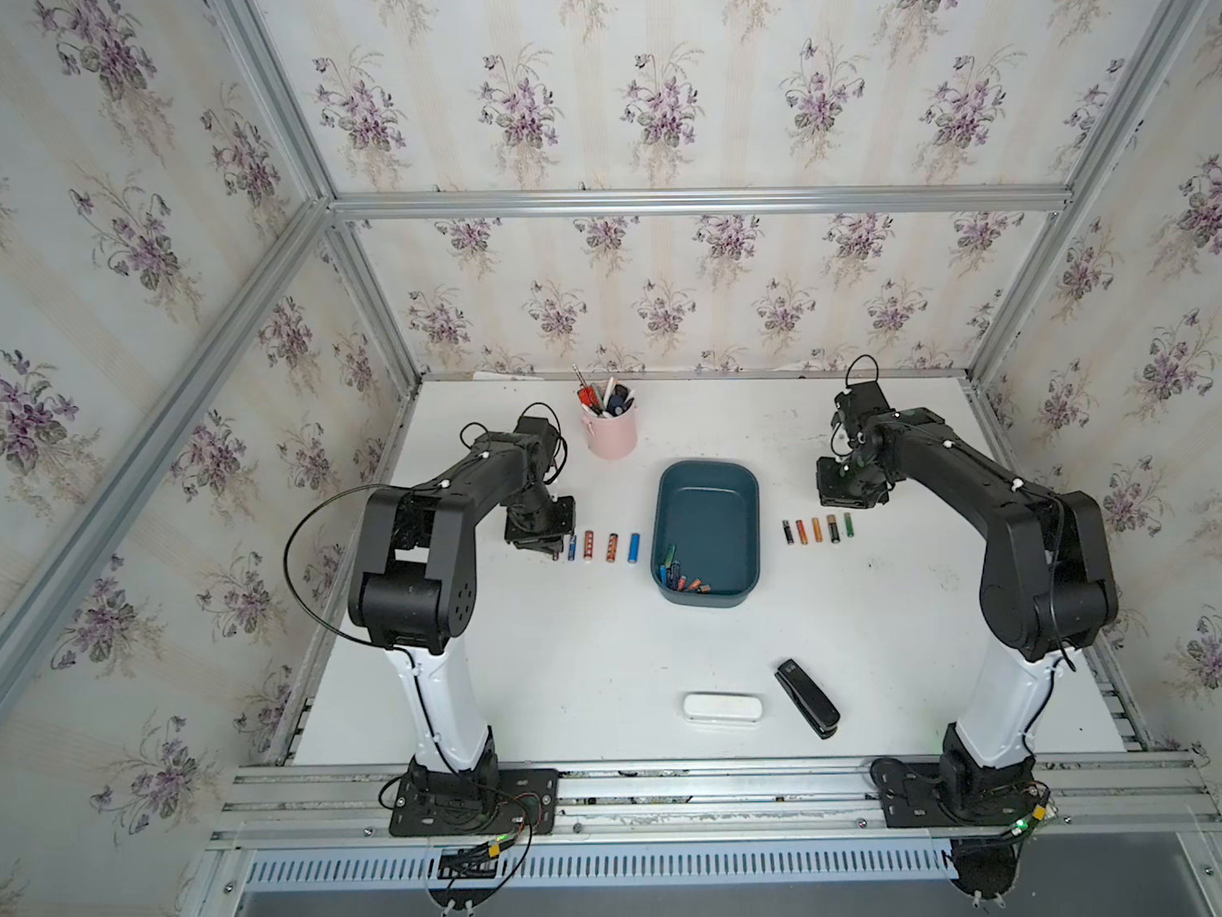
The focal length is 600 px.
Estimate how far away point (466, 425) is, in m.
0.73
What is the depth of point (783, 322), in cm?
118.9
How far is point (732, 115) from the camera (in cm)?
89.5
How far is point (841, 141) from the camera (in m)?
0.93
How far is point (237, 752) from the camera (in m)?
0.78
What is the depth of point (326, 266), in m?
0.99
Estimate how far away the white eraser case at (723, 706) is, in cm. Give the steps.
Endpoints: (683, 706), (763, 706)
Real size ≈ 10.7 cm
Size in the image = 763 − 683 = 80 px
Distance = focal length × real size ÷ size in the image = 600 × 10.7 ÷ 80 = 80.2 cm
